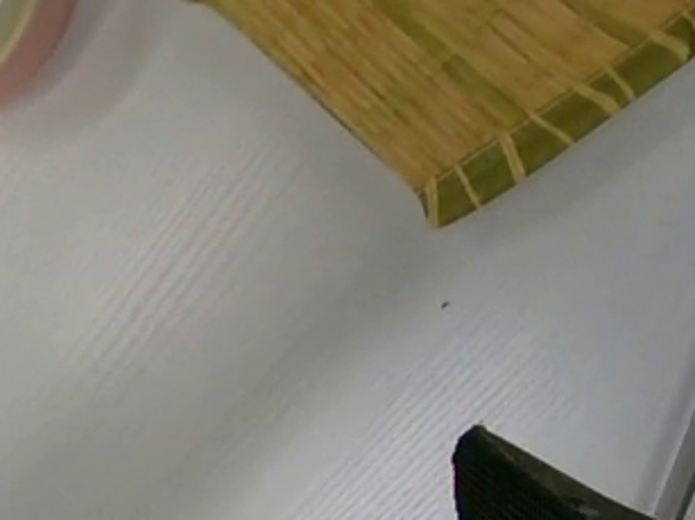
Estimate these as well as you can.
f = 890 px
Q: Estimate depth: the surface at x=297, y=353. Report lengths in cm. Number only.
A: 34.4
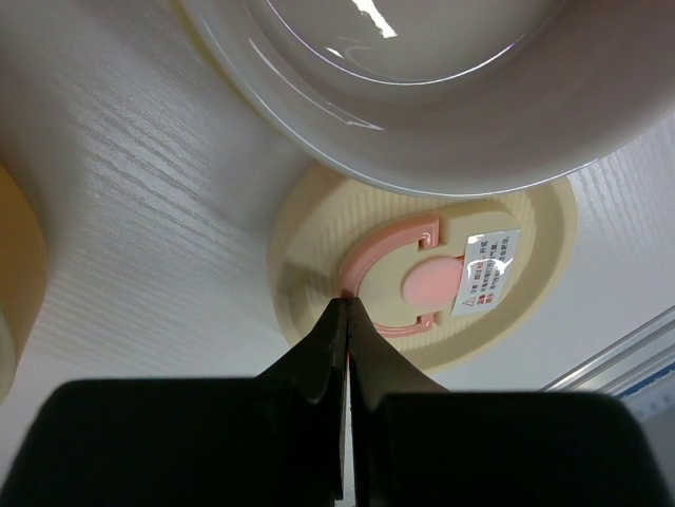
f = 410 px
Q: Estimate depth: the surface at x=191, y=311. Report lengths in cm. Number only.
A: 15.8
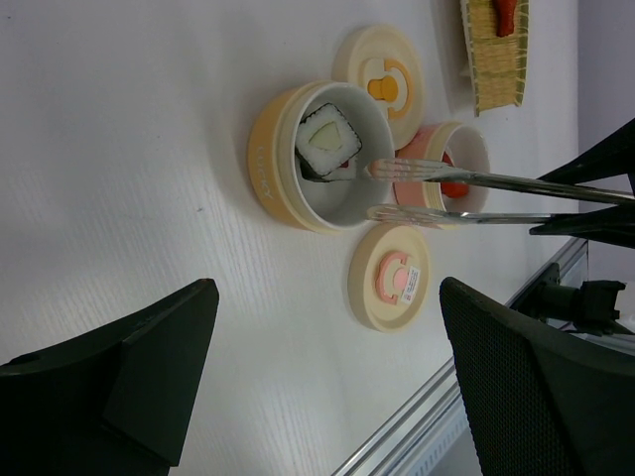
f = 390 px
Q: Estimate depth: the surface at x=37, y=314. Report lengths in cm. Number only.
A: 21.5
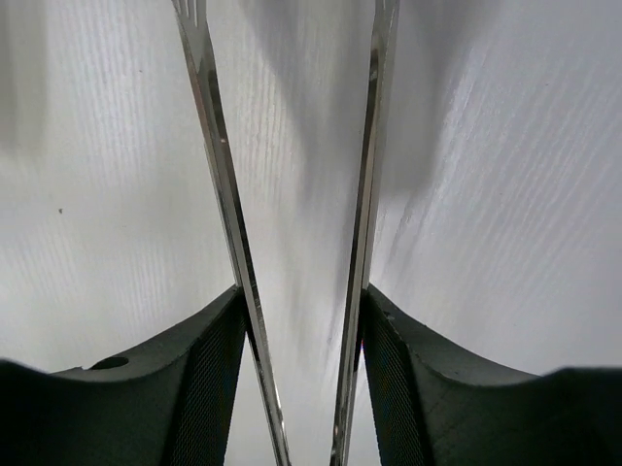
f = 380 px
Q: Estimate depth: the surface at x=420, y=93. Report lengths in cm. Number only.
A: 13.9
